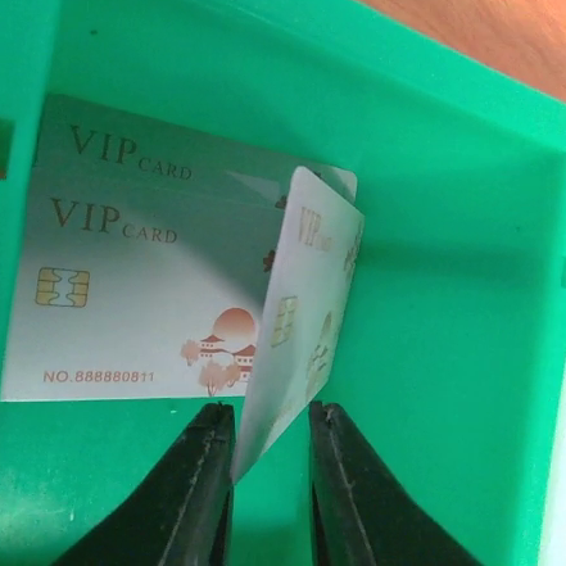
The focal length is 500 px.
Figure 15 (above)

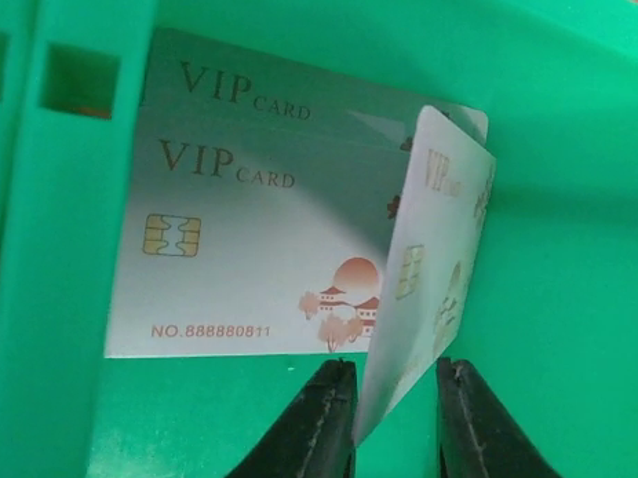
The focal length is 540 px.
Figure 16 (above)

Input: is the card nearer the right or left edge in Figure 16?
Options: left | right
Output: left
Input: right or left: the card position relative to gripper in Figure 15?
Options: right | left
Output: left
